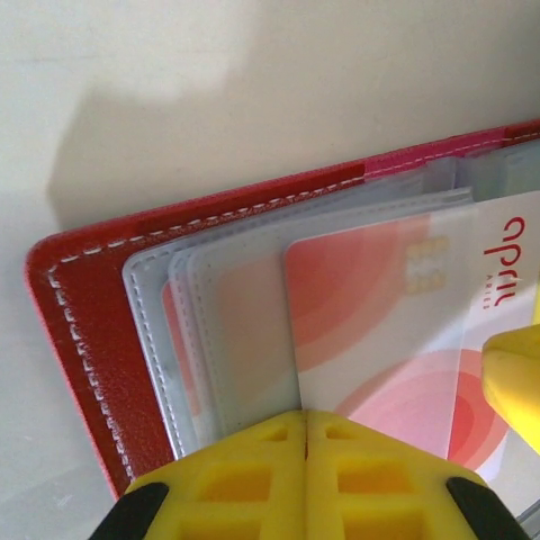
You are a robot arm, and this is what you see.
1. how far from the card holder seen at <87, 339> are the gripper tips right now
About 4.9 centimetres.
